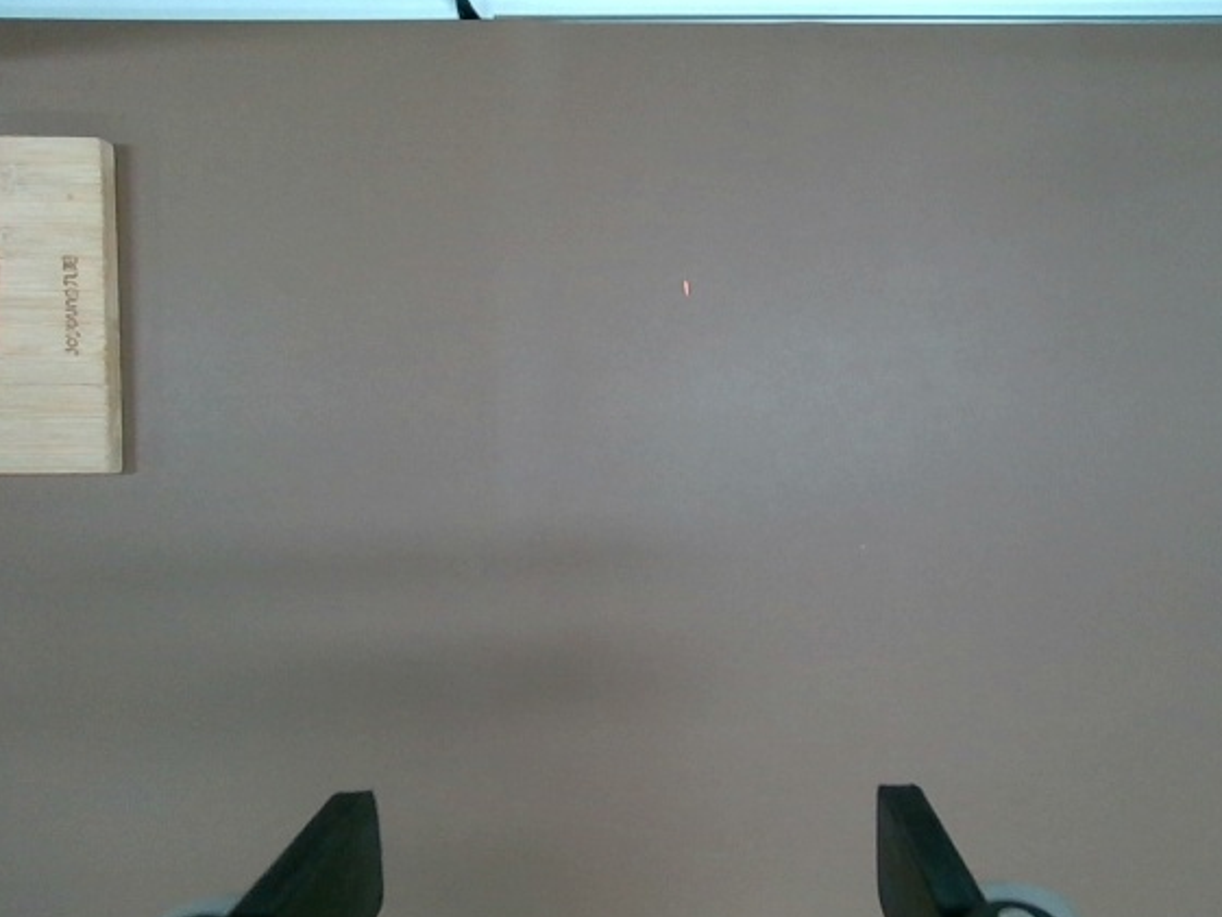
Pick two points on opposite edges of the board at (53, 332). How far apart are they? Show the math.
Physical size ≈ 23.8 cm
Endpoints: (53, 138), (53, 473)
Size in the image = 473 − 138 = 335 px
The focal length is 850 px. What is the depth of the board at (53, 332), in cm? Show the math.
Distance from the camera = focal length × physical size / size in the image = 850 × 23.8 / 335 = 60.4 cm
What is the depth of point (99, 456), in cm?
60.3
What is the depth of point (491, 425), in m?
0.619
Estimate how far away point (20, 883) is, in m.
0.626
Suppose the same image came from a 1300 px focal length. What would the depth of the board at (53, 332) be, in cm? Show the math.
Distance from the camera = focal length × physical size / size in the image = 1300 × 23.8 / 335 = 92.4 cm
